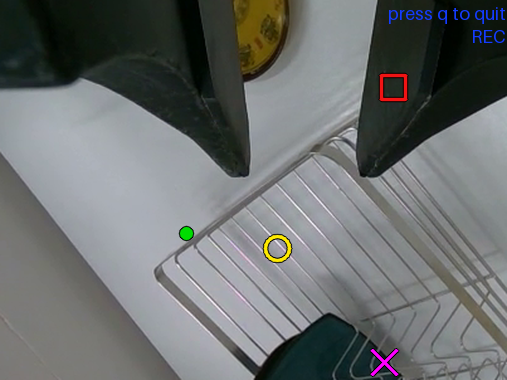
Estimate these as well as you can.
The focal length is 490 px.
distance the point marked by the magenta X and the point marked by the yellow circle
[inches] ~7.5 inches
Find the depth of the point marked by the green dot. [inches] ~26.9 inches
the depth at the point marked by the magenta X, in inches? ~22.7 inches
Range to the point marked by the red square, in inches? ~4.0 inches
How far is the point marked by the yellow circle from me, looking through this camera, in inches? ~24.0 inches
